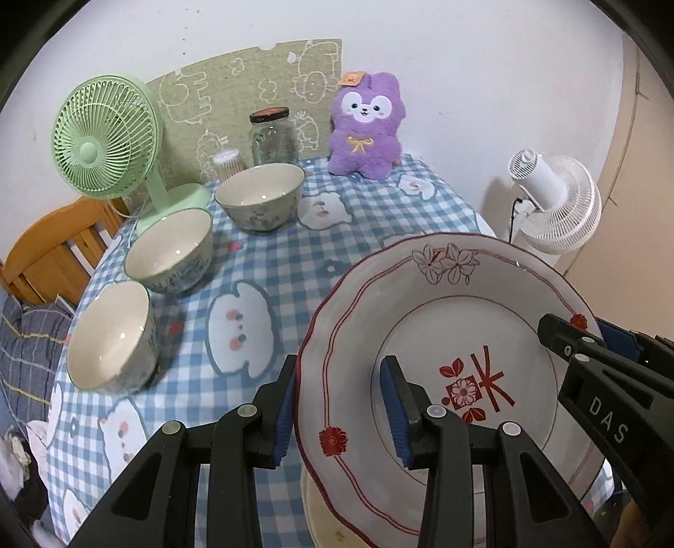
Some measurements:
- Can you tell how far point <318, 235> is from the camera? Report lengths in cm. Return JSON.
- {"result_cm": 33.8}
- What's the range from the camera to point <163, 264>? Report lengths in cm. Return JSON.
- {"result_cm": 28.3}
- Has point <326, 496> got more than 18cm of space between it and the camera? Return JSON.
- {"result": false}
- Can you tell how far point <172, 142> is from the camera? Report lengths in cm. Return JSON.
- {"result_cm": 39.1}
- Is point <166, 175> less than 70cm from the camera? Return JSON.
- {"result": true}
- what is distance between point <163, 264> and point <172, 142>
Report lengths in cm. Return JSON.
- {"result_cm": 32.6}
